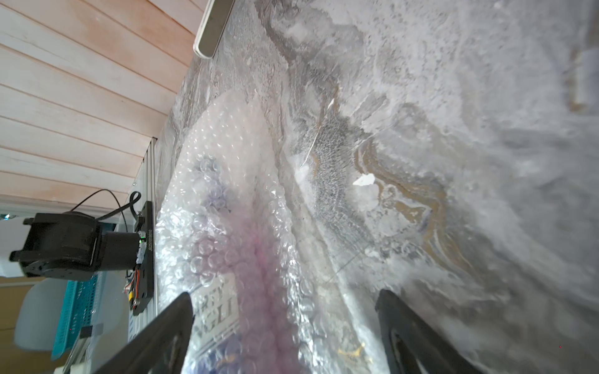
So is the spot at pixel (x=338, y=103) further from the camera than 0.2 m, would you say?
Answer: nope
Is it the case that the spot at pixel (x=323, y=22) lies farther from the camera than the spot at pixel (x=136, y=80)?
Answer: nope
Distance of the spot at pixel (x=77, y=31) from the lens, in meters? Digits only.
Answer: 0.393
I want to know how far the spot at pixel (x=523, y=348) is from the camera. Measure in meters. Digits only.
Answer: 0.071
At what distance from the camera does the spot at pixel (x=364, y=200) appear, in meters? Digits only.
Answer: 0.121
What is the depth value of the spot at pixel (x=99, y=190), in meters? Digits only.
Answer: 0.618
